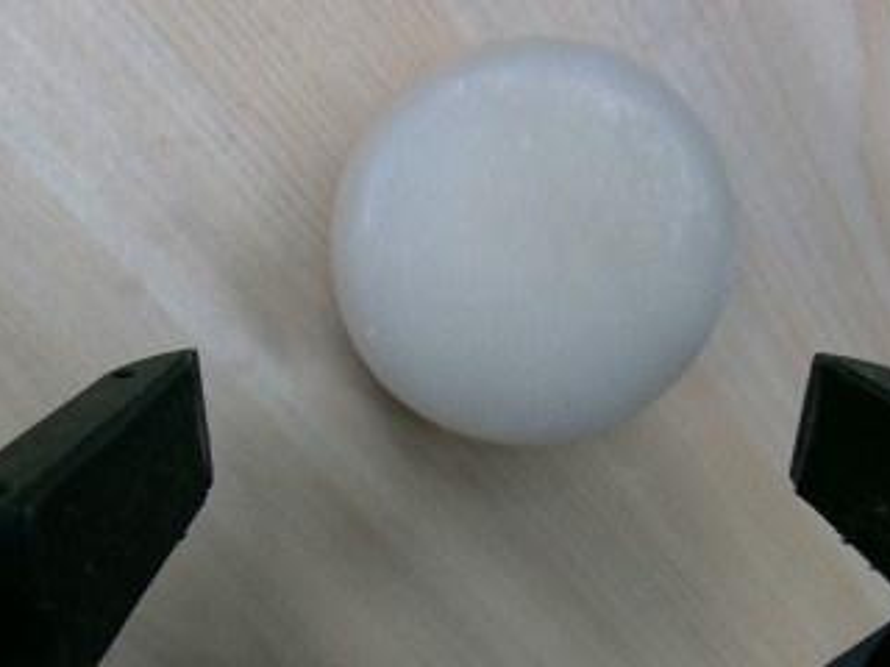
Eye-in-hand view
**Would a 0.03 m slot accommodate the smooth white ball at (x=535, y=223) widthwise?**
No.

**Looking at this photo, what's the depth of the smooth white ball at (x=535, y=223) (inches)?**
3.6 in.

